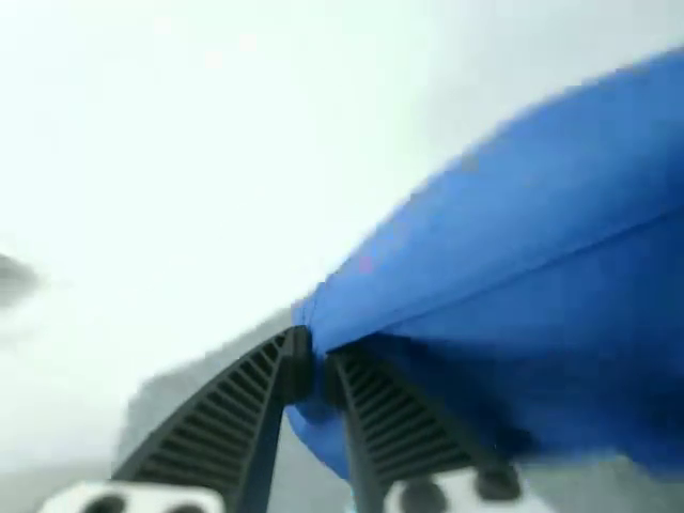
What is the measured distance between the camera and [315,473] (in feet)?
1.19

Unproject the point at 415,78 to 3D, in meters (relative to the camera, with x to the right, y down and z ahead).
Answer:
(0.071, -0.148, 0.415)

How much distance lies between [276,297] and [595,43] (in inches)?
13.94

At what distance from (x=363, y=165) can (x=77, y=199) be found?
0.779ft

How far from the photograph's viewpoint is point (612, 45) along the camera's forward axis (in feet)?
1.35

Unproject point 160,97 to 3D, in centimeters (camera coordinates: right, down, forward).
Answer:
(-12.2, -11.0, 34.9)

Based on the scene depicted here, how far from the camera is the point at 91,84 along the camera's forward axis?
328 millimetres

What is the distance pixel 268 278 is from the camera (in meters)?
0.46

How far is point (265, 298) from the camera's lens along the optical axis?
0.45 m

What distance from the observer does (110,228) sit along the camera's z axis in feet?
1.35

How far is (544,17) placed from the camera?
0.42 meters

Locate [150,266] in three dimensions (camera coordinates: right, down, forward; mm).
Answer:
(-170, 14, 455)

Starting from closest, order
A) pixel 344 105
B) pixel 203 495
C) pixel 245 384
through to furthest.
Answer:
1. pixel 203 495
2. pixel 245 384
3. pixel 344 105

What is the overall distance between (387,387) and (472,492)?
34 mm

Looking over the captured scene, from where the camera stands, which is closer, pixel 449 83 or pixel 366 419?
pixel 366 419

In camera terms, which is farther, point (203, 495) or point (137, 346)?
point (137, 346)

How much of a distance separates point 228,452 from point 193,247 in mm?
387

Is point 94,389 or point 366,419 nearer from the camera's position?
point 366,419

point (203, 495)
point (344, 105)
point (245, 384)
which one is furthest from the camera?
point (344, 105)

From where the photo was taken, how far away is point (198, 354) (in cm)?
44.9

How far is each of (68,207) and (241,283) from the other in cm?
15.7

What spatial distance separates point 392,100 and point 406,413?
358 mm

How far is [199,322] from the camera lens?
0.46m
